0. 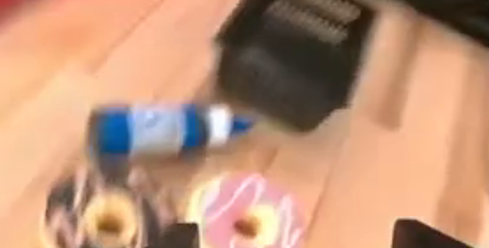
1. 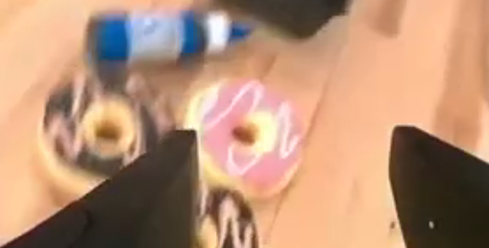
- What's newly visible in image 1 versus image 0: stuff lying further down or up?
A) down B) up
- A
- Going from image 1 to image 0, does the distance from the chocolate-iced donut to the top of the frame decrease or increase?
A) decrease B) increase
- B
